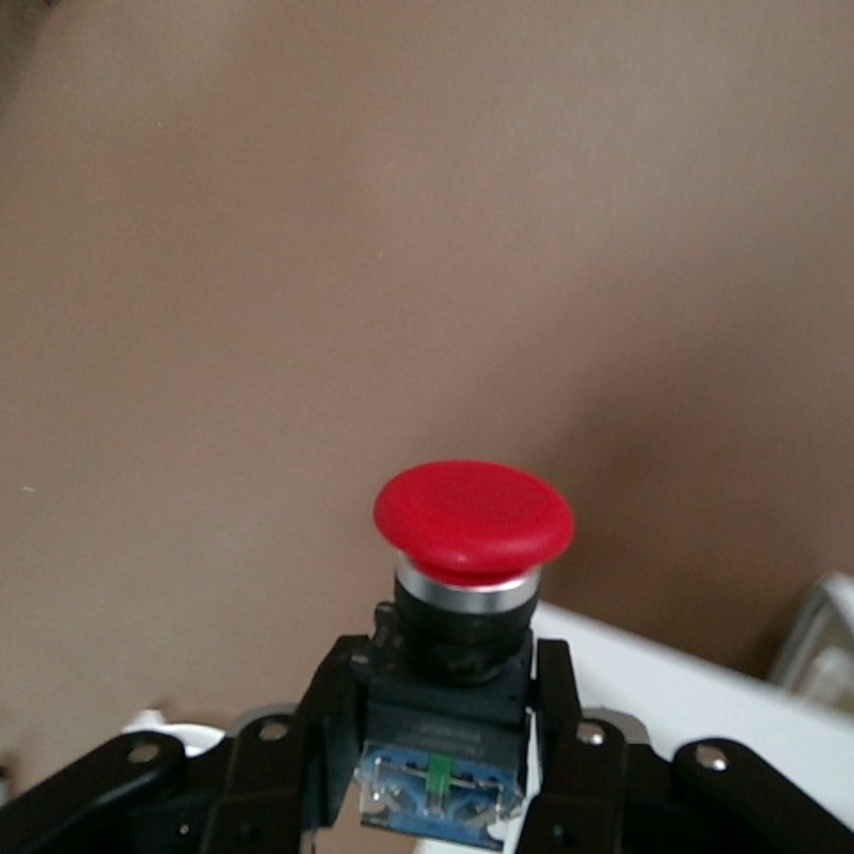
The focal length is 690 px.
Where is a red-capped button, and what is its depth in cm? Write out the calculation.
Pixel: (474, 523)
Endpoints: (378, 523), (573, 523)
Size in the image = 573 - 378 = 195 px
Physical size ≈ 3.6 cm
Depth = focal length × physical size / size in the image = 690 × 3.6 / 195 = 12.7 cm
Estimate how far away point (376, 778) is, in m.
0.14
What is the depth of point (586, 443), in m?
0.43
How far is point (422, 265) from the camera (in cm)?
41.3
